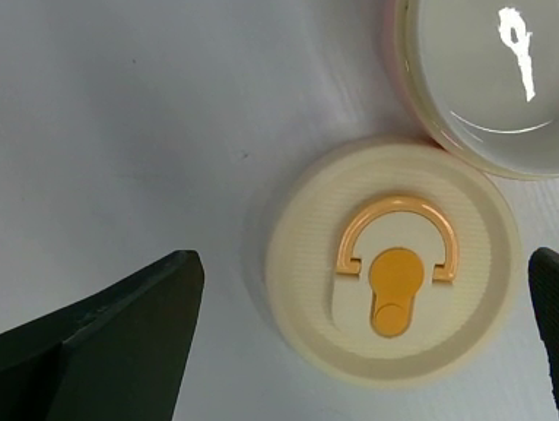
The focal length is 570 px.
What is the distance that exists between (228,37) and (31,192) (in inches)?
4.17

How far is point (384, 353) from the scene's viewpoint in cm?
25.9

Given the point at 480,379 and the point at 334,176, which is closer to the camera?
the point at 334,176

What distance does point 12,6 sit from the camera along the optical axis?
0.237m

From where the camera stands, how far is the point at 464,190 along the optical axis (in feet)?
0.787

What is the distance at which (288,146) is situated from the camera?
0.821 feet

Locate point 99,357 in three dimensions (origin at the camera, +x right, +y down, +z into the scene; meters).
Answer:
(-0.030, 0.025, 0.101)

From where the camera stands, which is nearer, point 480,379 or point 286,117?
point 286,117

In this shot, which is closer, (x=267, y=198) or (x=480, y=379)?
(x=267, y=198)

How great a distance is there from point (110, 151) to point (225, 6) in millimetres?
78

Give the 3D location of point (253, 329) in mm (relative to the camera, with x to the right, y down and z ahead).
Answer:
(-12, 55, 272)

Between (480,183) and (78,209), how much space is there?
0.174 m

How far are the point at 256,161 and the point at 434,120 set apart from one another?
84mm

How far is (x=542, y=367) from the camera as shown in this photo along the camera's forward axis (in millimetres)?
279

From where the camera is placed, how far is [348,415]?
11.19 inches

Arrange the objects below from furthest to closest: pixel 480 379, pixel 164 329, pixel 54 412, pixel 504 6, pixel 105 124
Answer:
pixel 480 379 → pixel 105 124 → pixel 504 6 → pixel 164 329 → pixel 54 412

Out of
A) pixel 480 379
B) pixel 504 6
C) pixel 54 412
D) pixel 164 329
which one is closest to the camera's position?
pixel 54 412

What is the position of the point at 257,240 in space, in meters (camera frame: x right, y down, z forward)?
(-0.009, 0.013, 0.261)

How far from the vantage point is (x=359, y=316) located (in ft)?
0.834

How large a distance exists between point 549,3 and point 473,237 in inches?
4.14

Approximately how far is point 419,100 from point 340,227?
0.070 meters

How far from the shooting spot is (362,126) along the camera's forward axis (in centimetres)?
24.8

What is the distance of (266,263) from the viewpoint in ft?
0.821
